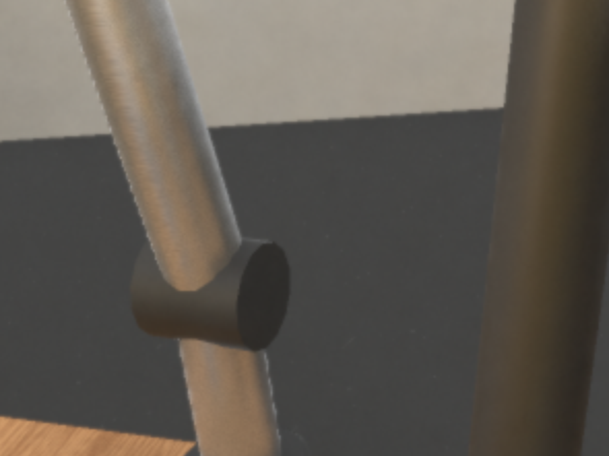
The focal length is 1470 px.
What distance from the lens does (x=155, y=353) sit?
252.2cm

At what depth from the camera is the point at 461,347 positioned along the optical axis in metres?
2.413

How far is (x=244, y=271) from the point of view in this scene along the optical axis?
2.854 feet

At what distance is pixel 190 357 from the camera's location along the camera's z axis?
35.97 inches

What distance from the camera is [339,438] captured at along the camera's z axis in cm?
224.7

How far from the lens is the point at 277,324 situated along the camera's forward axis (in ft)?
3.004

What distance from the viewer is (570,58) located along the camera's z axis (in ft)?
2.021
